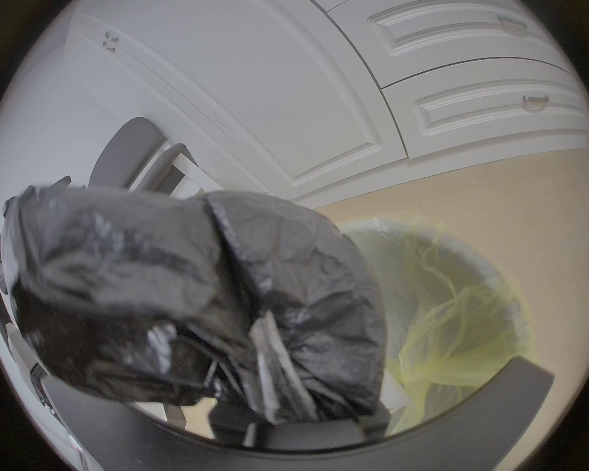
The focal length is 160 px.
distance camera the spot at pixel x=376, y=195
Approx. 18 inches.
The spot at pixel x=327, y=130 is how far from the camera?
Approx. 13 inches.
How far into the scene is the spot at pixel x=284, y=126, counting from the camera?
Approx. 14 inches.
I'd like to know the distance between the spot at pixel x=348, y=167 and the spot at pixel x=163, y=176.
Approx. 17 inches.
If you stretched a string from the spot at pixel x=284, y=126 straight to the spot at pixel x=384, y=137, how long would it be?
Approx. 10 inches.
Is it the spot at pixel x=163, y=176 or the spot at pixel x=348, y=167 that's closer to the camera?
The spot at pixel x=163, y=176.
